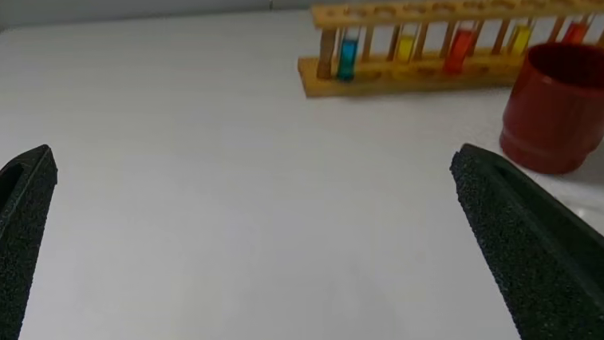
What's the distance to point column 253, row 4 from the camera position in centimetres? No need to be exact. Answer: 72
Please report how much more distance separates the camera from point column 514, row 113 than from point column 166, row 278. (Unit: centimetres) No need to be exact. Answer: 12
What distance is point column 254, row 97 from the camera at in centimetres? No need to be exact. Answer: 54
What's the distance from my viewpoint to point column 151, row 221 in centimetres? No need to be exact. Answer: 41
